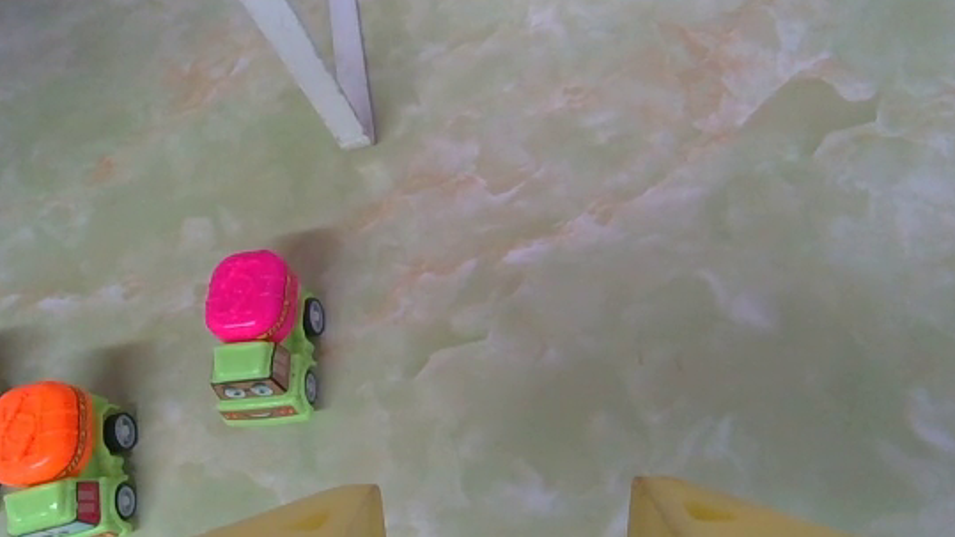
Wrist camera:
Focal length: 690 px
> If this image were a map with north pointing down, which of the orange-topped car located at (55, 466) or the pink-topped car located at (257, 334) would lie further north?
the orange-topped car
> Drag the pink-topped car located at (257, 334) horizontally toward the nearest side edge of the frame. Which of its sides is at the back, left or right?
right
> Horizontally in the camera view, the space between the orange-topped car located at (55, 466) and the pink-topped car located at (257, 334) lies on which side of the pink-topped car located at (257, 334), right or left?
left
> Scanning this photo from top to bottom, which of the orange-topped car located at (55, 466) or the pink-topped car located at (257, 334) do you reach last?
the orange-topped car
